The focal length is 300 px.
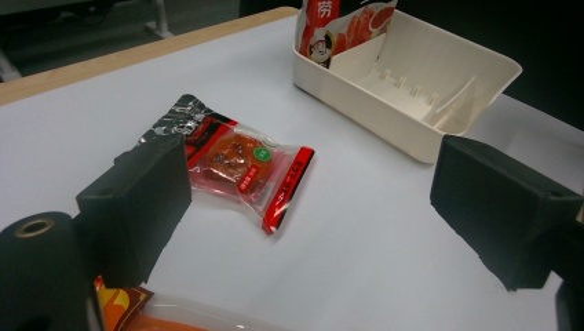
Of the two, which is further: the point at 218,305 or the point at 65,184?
the point at 65,184

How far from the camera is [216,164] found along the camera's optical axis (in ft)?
0.86

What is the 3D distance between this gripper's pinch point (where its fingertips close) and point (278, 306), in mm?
147

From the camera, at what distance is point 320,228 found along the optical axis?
26.0 cm

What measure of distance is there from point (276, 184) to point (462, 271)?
17.5 centimetres

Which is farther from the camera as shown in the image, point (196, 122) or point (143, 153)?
point (196, 122)

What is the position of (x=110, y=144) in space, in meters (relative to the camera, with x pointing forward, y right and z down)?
(0.289, -0.176, -0.021)

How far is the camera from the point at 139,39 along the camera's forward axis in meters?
1.69

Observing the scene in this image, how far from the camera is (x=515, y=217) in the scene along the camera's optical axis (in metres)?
0.07

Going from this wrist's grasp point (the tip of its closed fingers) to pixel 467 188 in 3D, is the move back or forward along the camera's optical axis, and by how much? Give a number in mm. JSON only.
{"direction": "back", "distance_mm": 27}

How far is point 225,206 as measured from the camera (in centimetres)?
26.1

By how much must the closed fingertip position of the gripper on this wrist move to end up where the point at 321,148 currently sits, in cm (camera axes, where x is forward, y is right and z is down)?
(22.1, 2.8, -1.5)

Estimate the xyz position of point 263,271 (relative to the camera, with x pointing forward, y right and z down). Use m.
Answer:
(0.227, -0.021, 0.080)

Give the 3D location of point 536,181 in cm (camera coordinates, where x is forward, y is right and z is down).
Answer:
(6.7, 5.5, 0.4)

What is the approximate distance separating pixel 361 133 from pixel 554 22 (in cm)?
32.5

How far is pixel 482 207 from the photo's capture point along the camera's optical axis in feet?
0.25

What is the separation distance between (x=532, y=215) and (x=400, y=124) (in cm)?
26.3

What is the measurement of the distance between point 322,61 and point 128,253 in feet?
1.13

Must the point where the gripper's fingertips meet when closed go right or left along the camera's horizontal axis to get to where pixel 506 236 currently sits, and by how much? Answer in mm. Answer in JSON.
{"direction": "right", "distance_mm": 46}

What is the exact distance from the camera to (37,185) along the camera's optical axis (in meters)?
0.25

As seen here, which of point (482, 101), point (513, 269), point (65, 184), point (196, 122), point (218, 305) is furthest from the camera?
point (482, 101)

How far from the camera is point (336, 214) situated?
0.27 meters

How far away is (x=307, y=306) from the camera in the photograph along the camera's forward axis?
214 mm

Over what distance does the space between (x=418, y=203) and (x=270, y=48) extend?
0.32 metres

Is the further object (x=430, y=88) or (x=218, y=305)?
(x=430, y=88)

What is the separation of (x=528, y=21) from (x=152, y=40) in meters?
1.77

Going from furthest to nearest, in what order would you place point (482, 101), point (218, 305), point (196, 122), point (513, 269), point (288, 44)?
point (288, 44) → point (482, 101) → point (196, 122) → point (218, 305) → point (513, 269)
